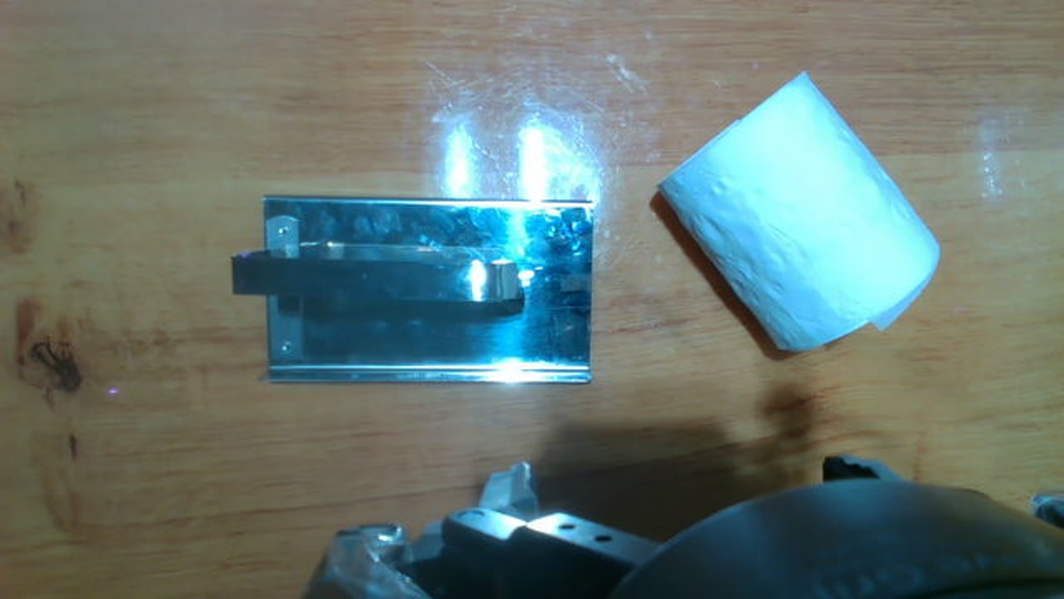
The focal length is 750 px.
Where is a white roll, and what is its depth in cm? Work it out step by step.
Pixel: (803, 223)
Edge pixels: (729, 126), (884, 326)
Size in the image = sqrt((884 - 729)^2 + (326 - 126)^2) = 253 px
Real size ≈ 11.6 cm
Distance = focal length * real size / size in the image = 750 * 11.6 / 253 = 34.4 cm
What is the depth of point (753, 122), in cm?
34.3
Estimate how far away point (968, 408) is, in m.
0.427
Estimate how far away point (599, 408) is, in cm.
42.8
